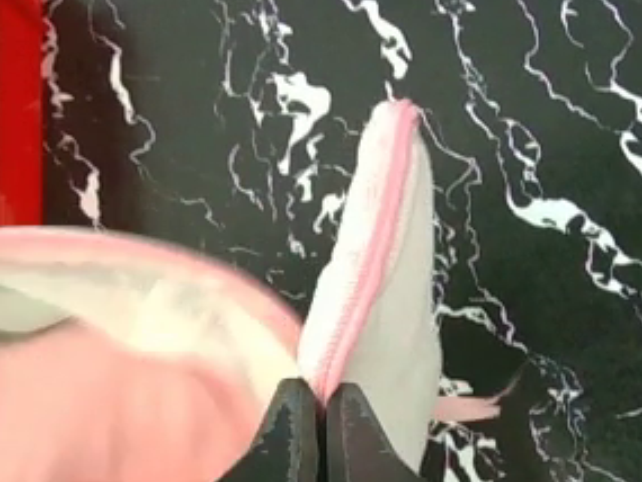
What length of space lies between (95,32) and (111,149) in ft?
0.26

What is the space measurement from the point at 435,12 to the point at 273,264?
0.498 ft

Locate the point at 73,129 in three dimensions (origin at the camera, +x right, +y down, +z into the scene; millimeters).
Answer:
(-139, -62, 500)

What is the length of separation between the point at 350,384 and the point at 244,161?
1.064 feet

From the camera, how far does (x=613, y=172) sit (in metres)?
0.39

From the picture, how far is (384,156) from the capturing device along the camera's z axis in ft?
0.53

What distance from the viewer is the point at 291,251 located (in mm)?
429

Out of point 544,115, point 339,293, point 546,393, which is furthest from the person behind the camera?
point 544,115

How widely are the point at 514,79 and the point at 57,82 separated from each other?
0.26m

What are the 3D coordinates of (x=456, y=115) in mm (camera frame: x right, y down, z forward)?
(65, -60, 427)

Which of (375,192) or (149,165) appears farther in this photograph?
(149,165)

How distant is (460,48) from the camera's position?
439 millimetres

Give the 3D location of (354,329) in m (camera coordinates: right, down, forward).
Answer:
(0.005, 0.014, 0.140)

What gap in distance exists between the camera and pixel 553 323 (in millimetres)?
378

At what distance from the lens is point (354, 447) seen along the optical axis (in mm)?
110

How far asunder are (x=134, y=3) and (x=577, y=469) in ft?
1.16

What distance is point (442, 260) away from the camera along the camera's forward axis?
403 millimetres

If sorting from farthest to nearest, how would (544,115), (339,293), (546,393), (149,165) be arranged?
(149,165) > (544,115) > (546,393) > (339,293)

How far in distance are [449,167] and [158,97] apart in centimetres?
17.0

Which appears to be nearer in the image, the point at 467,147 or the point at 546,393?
the point at 546,393

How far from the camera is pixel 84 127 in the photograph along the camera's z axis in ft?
1.63

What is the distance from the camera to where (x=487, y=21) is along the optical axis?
1.442ft
